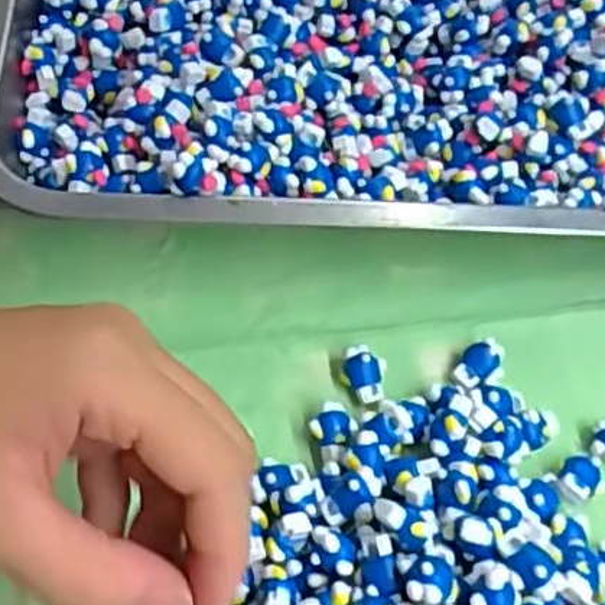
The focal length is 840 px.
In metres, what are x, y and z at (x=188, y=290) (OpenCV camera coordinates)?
(-0.045, -0.005, 0.325)

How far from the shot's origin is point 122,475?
0.237 m

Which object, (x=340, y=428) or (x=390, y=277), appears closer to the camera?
(x=340, y=428)

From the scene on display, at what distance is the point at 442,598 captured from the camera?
257mm

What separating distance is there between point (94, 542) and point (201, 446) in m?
0.034

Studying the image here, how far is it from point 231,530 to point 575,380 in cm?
18.0

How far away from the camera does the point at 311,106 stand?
1.119 ft

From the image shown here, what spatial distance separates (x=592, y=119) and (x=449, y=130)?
5.8 cm

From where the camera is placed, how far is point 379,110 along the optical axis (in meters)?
0.355

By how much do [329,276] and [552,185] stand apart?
0.097 meters

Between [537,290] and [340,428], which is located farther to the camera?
[537,290]

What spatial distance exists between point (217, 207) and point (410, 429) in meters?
0.105

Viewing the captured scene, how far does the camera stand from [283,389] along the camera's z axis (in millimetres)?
317

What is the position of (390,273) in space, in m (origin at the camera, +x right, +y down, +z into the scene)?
(0.034, -0.012, 0.344)

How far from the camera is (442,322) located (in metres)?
0.338

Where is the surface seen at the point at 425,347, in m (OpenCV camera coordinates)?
(0.046, 0.017, 0.333)

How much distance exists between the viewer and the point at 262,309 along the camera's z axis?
328 mm

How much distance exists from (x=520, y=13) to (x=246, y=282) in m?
0.172

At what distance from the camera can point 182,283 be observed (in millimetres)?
327

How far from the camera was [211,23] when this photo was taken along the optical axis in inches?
13.69
